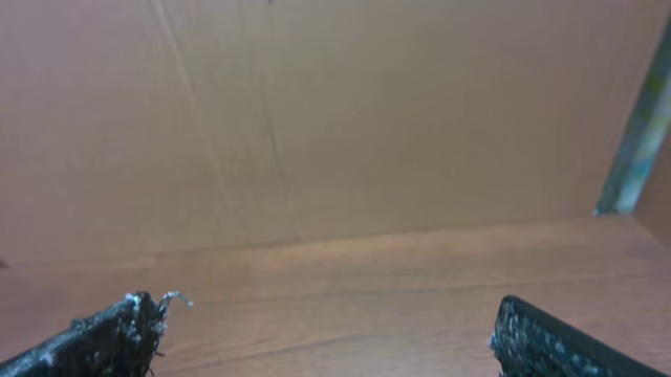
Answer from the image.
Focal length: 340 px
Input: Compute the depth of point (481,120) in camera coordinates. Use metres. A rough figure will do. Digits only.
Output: 0.64
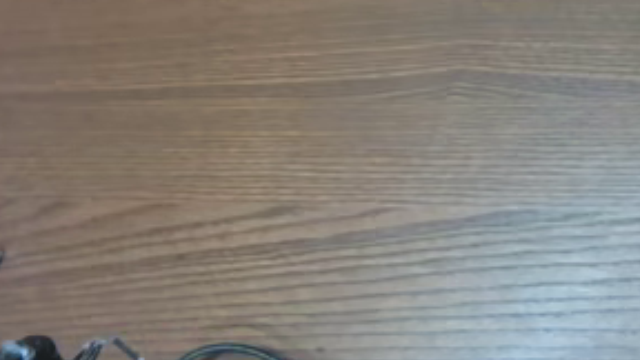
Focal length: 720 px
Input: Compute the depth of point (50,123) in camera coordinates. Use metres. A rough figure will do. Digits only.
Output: 0.62
